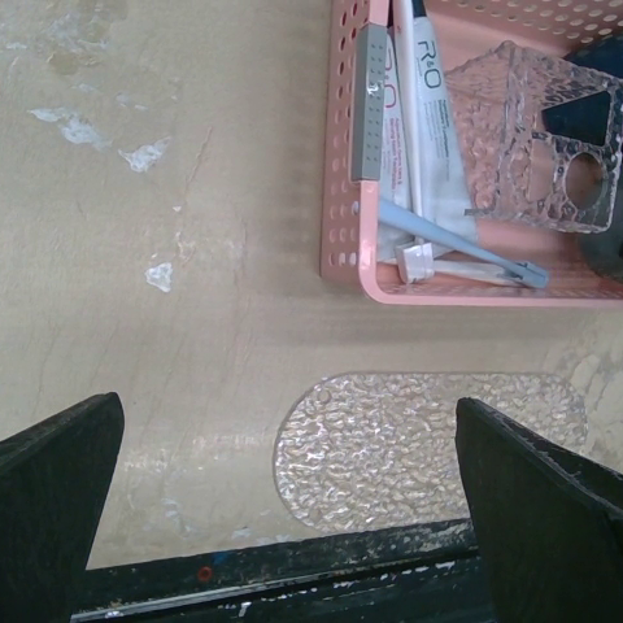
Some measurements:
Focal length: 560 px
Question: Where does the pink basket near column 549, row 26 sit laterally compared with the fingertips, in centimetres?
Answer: Right: 18.1 centimetres

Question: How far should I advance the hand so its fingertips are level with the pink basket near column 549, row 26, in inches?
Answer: 13.8 inches

